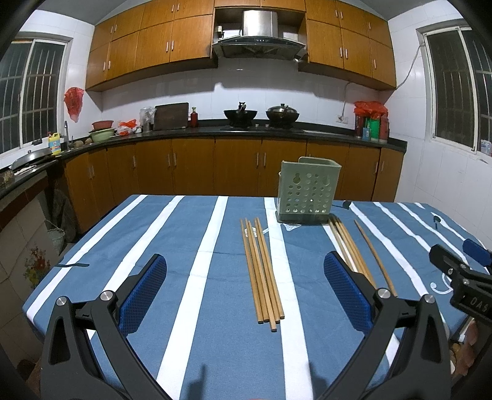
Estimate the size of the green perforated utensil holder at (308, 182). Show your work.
True size ≈ 16.1 cm
Edge pixels: (305, 223), (311, 157)
Size in pixels = √((311 - 305)² + (223 - 157)²) = 66 px
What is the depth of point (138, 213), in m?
0.452
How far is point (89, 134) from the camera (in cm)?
166.3
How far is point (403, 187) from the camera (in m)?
1.530
